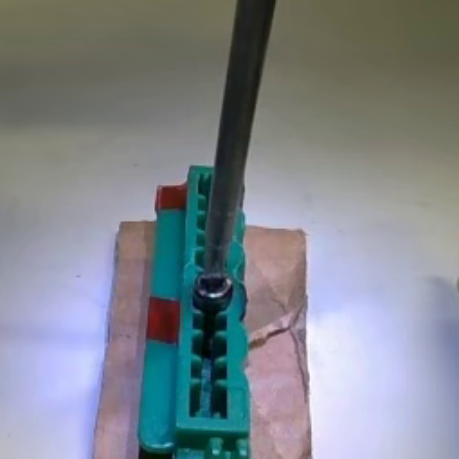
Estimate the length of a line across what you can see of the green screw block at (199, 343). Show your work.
True size ~ 1.3 cm
Opposite edges: (146, 343), (247, 343)
Apparent size = 247 - 146 = 101 px
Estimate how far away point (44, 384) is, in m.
0.104
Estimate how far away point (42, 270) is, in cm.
11.9
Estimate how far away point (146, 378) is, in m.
0.088
